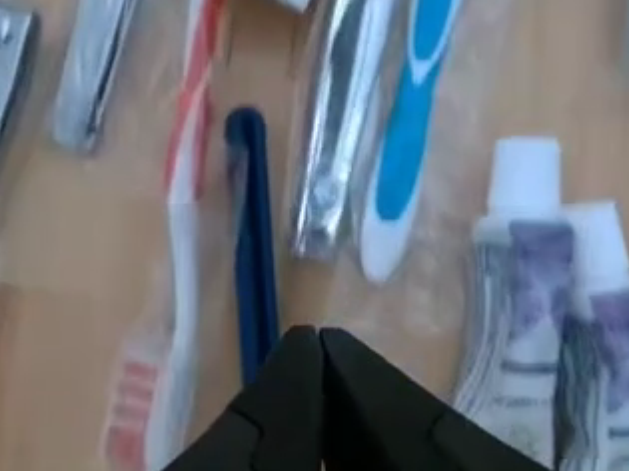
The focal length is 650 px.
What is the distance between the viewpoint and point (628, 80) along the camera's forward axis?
0.618 feet

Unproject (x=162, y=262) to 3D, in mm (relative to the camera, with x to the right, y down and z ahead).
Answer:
(-41, 7, 171)

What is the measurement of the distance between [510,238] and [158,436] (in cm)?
10.1

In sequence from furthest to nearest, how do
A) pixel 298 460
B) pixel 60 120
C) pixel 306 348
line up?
pixel 60 120
pixel 306 348
pixel 298 460

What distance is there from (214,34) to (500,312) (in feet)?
0.335

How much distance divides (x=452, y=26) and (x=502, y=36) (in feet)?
0.067

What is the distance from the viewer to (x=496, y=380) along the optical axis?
0.523ft

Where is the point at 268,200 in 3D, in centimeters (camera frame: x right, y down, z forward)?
(-1.2, -0.9, 17.1)

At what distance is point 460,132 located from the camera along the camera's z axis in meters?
0.181

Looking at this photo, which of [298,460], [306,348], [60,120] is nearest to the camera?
[298,460]

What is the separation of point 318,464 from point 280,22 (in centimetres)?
14.0

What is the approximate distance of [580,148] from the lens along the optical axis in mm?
185

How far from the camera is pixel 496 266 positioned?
162mm

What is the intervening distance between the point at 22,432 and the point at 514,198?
0.139 meters

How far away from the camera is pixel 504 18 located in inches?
7.28

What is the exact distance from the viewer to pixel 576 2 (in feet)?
0.617

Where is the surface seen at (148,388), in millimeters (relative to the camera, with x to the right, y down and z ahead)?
(-44, 41, 168)

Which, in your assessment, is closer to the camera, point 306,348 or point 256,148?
point 306,348

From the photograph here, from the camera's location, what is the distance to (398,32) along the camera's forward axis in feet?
0.559

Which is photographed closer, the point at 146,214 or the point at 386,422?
the point at 386,422

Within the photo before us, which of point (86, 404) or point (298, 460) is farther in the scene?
point (86, 404)

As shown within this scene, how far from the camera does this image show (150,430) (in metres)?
0.166
